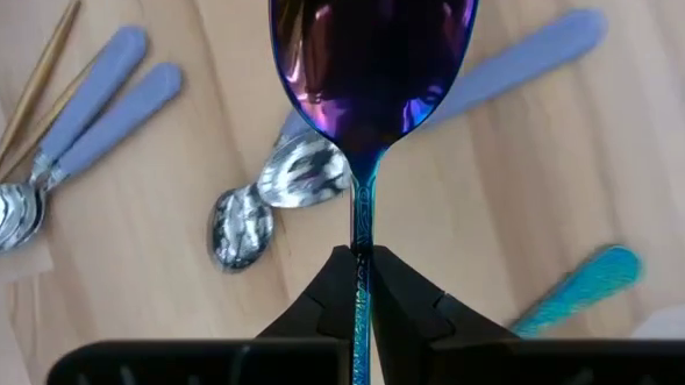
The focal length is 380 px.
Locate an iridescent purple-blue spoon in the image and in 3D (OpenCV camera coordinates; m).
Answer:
(376, 64), at (0.008, -0.030, 0.089)

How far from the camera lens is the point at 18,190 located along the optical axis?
0.206m

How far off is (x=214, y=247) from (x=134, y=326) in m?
0.075

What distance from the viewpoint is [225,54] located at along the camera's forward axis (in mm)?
188

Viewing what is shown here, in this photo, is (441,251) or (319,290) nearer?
(319,290)

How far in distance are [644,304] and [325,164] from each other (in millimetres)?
152

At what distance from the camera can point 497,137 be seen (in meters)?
0.169

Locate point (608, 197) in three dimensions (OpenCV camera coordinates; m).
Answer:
(0.114, 0.002, 0.163)

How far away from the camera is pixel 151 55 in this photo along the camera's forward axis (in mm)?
195

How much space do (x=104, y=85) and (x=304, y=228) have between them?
132mm

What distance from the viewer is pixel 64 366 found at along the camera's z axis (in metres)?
0.033

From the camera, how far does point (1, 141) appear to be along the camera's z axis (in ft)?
0.715

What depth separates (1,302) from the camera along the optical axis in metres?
0.231

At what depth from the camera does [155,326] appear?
0.211 meters

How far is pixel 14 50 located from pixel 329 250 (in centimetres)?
21.6

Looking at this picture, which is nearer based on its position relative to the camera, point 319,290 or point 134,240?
point 319,290

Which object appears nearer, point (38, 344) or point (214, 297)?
point (214, 297)

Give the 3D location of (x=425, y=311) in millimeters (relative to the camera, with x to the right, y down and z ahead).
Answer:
(15, 21, 68)

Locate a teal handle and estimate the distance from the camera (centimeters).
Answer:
[577, 287], 16.8 centimeters
